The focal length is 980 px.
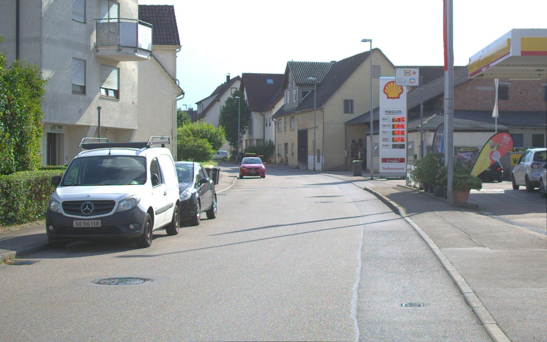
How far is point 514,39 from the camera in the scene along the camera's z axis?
32945mm

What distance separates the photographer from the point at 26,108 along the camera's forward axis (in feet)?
71.1

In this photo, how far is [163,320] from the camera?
9.26 m

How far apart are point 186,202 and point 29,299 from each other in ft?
30.8

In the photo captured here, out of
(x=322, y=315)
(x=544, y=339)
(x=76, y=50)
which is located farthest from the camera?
(x=76, y=50)

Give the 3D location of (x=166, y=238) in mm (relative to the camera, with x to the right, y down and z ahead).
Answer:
(-2079, 1389, 19337)

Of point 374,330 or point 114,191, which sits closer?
point 374,330

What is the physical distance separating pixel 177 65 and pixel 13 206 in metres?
36.1

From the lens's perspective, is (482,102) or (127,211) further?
(482,102)

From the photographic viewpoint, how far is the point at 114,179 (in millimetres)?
18789

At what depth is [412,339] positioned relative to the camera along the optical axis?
8.29 m

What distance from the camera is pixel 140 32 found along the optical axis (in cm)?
3950

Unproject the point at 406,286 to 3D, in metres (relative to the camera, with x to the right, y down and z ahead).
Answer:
(1.61, 1.42, 11.71)

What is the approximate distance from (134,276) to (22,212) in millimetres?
7965

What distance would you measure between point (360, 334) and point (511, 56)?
1033 inches

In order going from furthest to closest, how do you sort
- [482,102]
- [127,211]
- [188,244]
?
[482,102] → [188,244] → [127,211]

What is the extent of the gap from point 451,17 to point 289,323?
22.2m

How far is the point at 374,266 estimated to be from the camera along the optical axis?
45.9 feet

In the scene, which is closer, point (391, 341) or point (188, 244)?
point (391, 341)

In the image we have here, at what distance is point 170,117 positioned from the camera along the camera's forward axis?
54971 mm

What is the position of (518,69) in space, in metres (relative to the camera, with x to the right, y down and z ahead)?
(9.11, -3.59, 36.08)

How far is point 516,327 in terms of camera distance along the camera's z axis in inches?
345

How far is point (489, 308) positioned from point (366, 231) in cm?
1056
